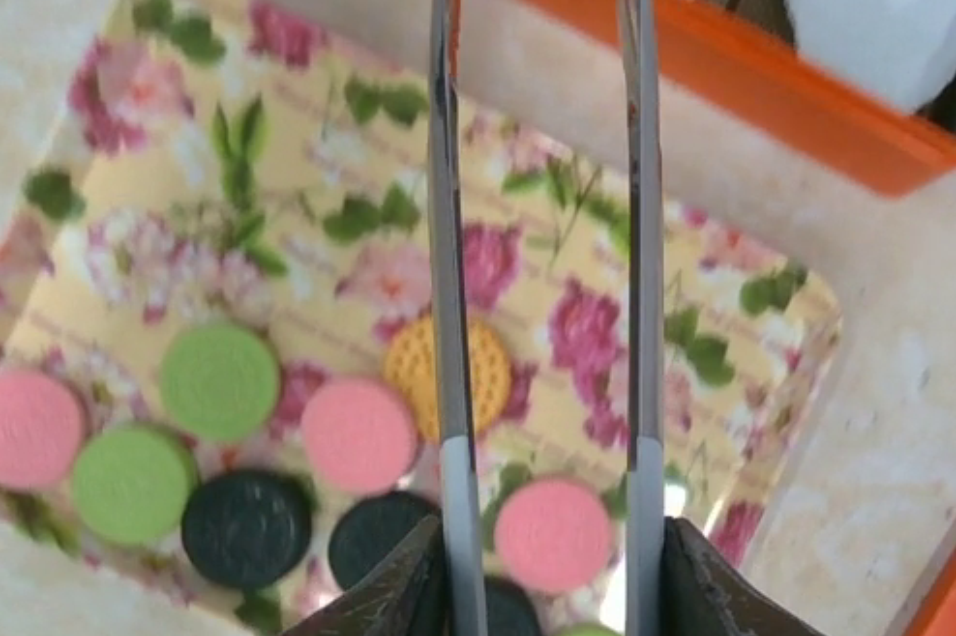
A person stands across from the camera looking straight at it. To that person, is the pink cookie at (22, 424) on the right or left side of the orange cookie at (411, 356)?
right
Taking rightward in the camera view as positive, is the sideways position of the orange cookie at (411, 356) minus that of the gripper positive or negative?
negative
Which side of the gripper, left or right, faces away from the green cookie at (223, 375) in the camera image?
right
Of left or right, which half of the picture lacks the part of the floral tray at (223, 190)?
right
